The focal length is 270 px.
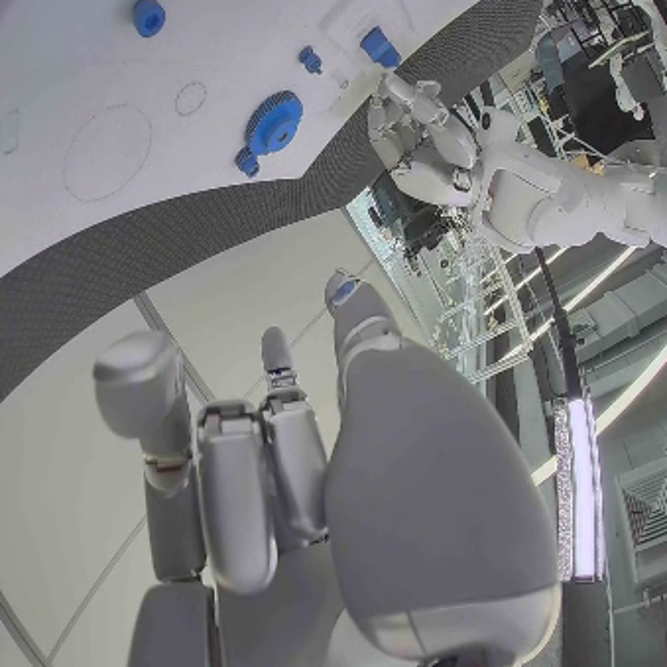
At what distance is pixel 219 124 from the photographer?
20.3 centimetres

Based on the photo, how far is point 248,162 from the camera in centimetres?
24.6

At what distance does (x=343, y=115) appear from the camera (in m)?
0.34

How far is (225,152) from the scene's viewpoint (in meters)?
0.24

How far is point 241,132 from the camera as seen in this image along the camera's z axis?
0.23 m

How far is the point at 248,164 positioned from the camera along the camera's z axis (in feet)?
0.81

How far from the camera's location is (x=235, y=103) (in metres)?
0.20
